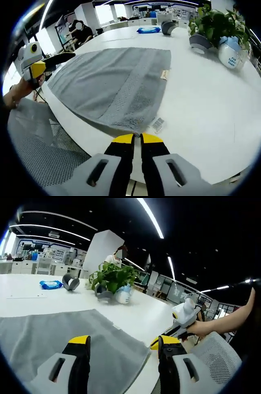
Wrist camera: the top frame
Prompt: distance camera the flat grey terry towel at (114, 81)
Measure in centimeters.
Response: 22.7 centimeters.

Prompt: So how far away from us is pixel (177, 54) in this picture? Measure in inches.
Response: 10.7 inches.

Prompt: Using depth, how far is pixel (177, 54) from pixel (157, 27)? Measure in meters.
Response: 0.462 meters.

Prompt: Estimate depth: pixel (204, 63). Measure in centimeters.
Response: 22.3 centimeters.

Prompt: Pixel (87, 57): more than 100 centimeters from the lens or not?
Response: No.

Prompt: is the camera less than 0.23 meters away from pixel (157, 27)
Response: No.

